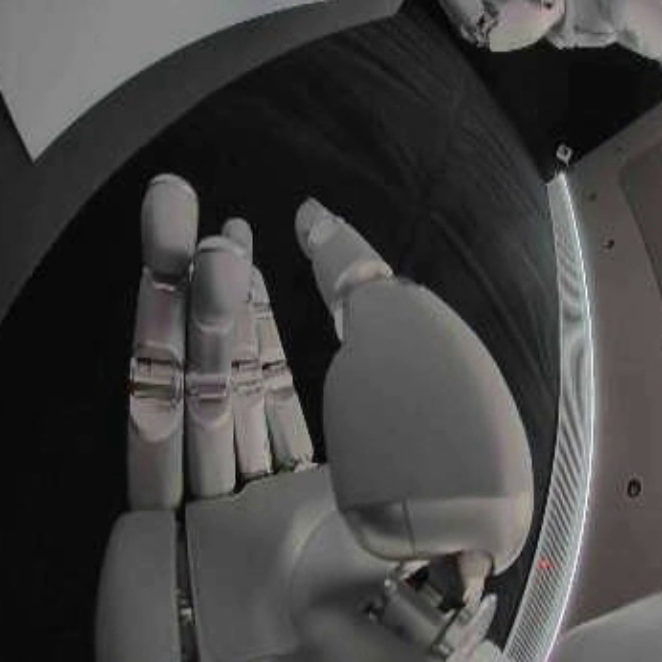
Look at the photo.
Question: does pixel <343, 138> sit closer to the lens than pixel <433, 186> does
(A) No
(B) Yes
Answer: B

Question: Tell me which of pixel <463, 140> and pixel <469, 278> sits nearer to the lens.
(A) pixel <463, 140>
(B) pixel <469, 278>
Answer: B

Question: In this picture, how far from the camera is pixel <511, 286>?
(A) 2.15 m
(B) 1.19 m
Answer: B

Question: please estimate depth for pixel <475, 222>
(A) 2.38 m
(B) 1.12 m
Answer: B

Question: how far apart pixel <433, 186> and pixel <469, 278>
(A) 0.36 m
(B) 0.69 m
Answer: A

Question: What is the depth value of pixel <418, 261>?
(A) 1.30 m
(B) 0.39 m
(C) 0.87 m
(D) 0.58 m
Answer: C

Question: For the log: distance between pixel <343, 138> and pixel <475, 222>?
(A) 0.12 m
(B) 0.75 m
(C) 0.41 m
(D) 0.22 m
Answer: B

